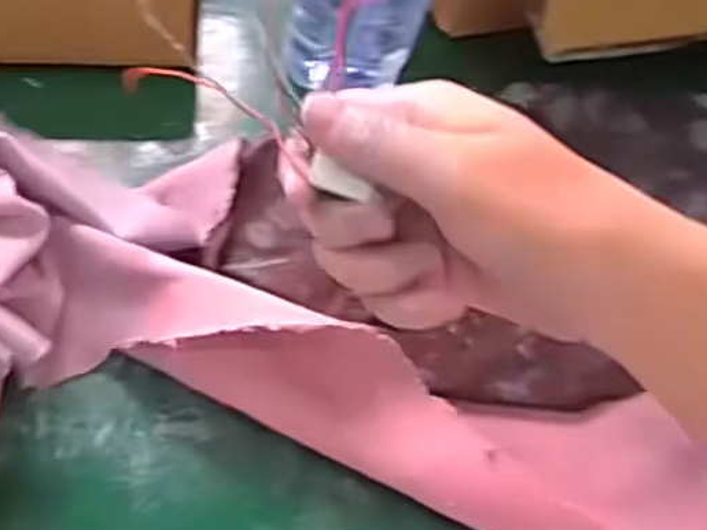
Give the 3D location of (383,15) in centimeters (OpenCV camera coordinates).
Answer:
(1.3, -11.2, 38.1)

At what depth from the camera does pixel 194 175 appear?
1.309ft

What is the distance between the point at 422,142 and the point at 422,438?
0.490ft

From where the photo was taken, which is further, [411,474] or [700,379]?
[411,474]

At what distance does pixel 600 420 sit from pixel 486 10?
0.21m

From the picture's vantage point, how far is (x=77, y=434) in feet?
1.13

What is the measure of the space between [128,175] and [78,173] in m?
0.05

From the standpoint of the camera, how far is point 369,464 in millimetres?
355

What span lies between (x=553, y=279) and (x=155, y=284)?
0.521 ft

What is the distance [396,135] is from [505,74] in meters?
0.24

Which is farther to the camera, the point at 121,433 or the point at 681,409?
the point at 121,433

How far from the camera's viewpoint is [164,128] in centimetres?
42.8

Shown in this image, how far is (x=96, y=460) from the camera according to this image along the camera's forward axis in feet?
1.14

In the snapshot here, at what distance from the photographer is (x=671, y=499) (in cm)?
37.9

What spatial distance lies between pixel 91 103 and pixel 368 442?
217mm

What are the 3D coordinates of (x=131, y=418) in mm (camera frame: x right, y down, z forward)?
(-94, 65, 354)

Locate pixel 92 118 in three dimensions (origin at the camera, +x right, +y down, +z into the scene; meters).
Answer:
(-0.133, -0.075, 0.415)

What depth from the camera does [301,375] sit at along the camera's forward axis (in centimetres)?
35.5

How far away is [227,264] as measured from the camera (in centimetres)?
38.6

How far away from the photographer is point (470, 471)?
1.151ft
